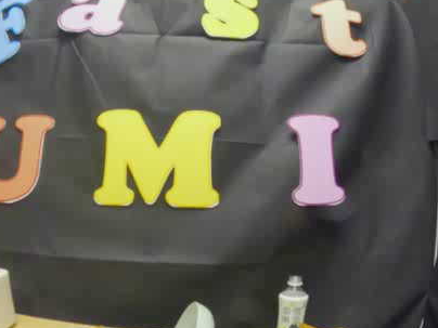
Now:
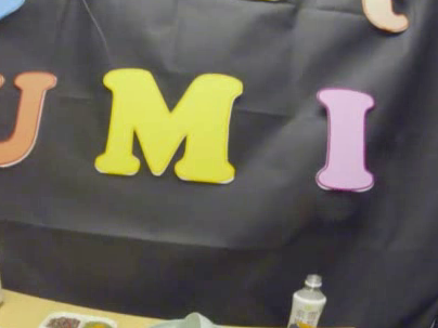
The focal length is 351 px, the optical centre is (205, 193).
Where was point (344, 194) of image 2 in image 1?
[320, 208]
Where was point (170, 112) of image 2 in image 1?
[158, 146]
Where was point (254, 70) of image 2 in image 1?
[230, 104]
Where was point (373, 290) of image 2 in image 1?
[359, 294]
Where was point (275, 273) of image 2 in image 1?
[264, 285]
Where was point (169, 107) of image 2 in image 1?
[157, 142]
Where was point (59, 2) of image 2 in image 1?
[51, 48]
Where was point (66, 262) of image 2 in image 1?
[72, 286]
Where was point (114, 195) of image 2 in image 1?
[112, 224]
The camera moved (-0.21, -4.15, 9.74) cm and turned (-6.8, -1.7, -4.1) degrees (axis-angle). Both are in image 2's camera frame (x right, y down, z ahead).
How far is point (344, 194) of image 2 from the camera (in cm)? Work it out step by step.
Match in image 1: (320, 208)
Lens distortion: too large to triangulate
Estimated depth: about 83.0 cm
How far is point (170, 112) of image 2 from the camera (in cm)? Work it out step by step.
Match in image 1: (158, 146)
Lens distortion: too large to triangulate
Estimated depth: about 82.5 cm
